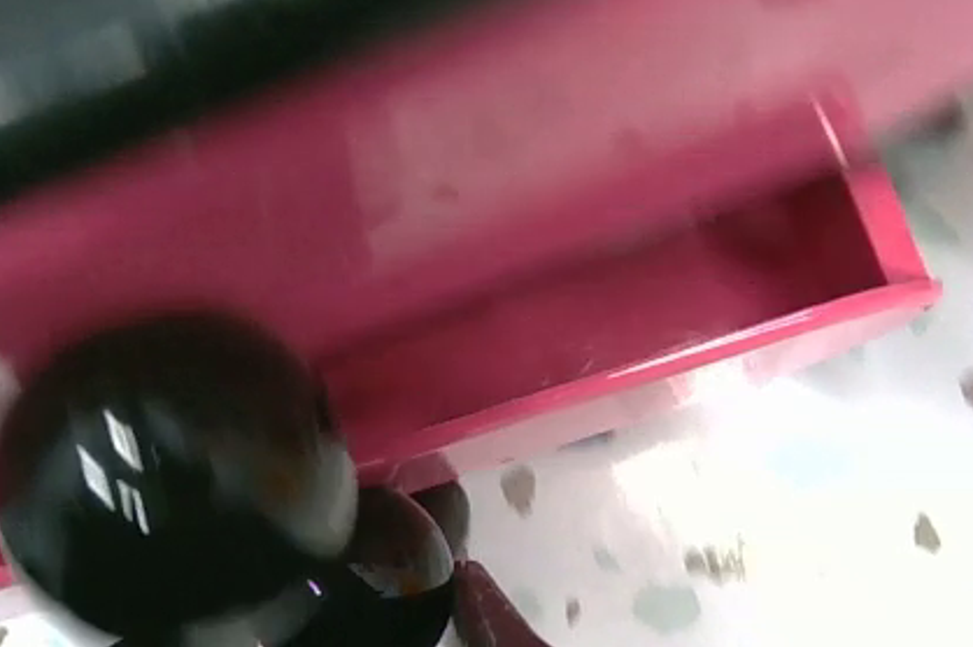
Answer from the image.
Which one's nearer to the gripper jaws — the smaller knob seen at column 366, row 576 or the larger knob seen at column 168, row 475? the smaller knob
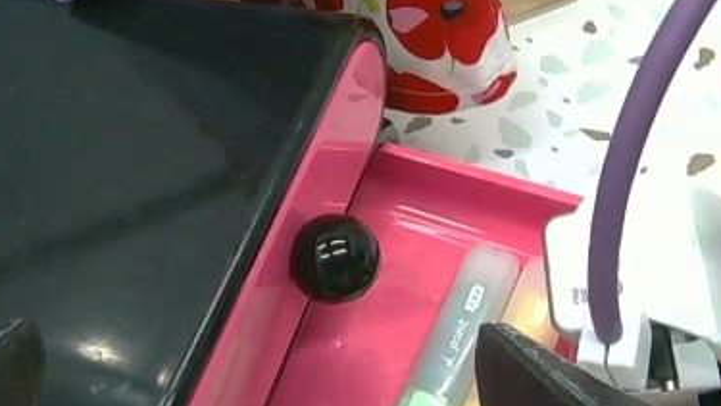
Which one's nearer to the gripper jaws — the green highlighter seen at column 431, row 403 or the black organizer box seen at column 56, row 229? the black organizer box
